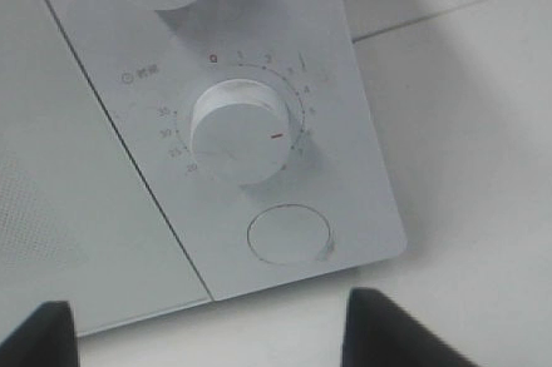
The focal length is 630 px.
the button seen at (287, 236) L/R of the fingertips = Right.
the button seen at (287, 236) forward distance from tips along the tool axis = 13.7 cm.
